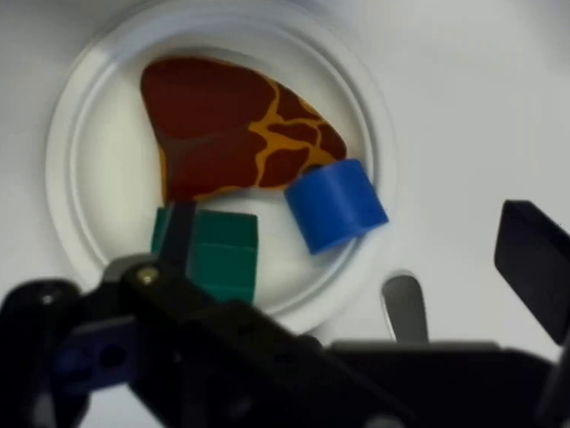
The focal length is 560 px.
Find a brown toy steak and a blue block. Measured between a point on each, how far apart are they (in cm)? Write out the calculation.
Brown toy steak: pixel (242, 134), depth ≈ 23.4 cm
Blue block: pixel (330, 197), depth ≈ 22.3 cm
Difference in the image plane ≈ 4.4 cm
Depth difference = 23.4 - 22.3 = 1.1 cm
Total distance = sqrt(difference in the image plane^2 + depth difference^2) = sqrt(4.4^2 + 1.1^2) = 4.5 cm
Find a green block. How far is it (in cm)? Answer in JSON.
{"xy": [223, 262], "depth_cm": 20.8}
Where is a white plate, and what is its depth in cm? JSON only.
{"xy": [263, 34], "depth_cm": 24.6}
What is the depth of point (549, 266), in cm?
13.2
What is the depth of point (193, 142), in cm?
23.6
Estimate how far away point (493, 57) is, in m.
0.258
